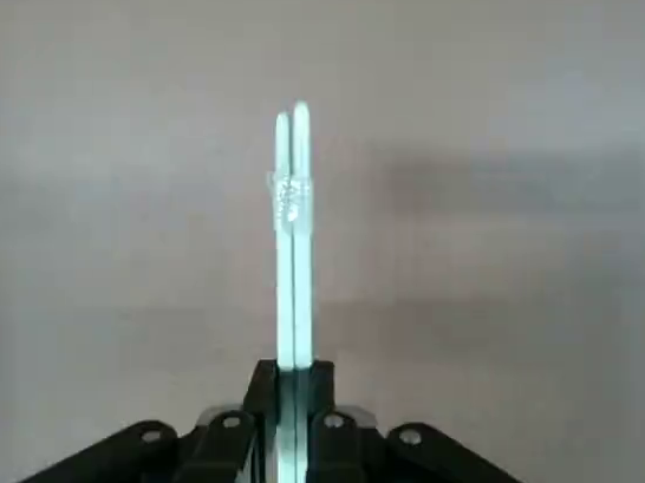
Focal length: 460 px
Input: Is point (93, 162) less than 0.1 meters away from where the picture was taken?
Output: no
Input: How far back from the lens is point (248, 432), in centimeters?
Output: I'd estimate 10.6 centimeters.
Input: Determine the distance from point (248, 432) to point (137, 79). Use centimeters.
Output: roughly 20.4 centimeters
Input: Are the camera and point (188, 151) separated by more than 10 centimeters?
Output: yes
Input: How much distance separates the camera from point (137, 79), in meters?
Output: I'd estimate 0.241 meters.
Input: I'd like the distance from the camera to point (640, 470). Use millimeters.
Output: Around 260 millimeters.
